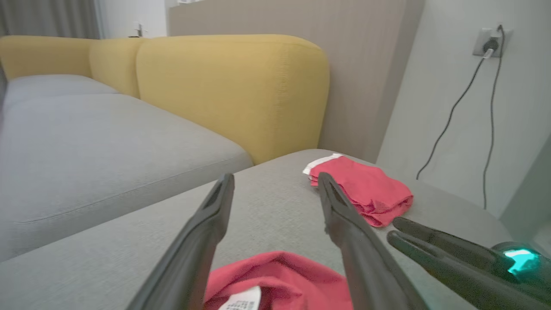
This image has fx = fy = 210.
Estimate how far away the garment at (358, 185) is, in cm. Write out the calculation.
Real size ≈ 16.8 cm
Edge pixels: (319, 159), (401, 214)
Size in pixels = sqrt((401 - 319)^2 + (214 - 159)^2) = 99 px
Depth = focal length * real size / size in pixels = 210 * 16.8 / 99 = 35.6 cm
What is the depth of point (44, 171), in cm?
40.1
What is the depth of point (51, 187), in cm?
36.7
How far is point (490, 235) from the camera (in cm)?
32.5
